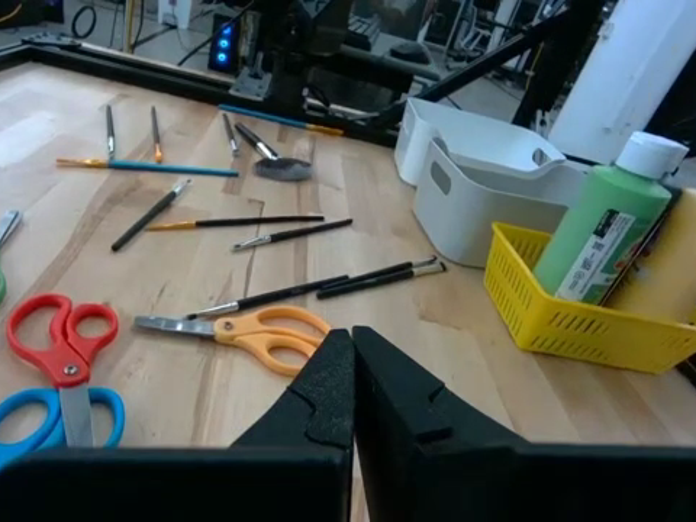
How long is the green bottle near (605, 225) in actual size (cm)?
11.9 cm
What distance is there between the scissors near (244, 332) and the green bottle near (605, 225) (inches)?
9.7 in
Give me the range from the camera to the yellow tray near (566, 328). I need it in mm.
332 mm
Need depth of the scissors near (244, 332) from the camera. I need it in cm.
29.2 cm
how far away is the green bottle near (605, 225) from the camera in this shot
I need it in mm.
306 mm
